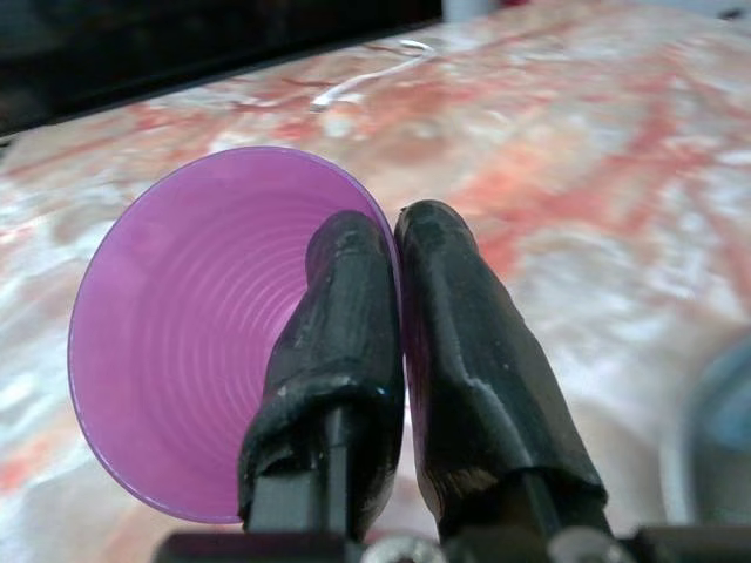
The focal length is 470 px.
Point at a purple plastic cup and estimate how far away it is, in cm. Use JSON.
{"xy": [194, 284], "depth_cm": 12.6}
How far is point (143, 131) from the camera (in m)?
0.578
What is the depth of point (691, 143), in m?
0.368
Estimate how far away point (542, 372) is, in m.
0.067
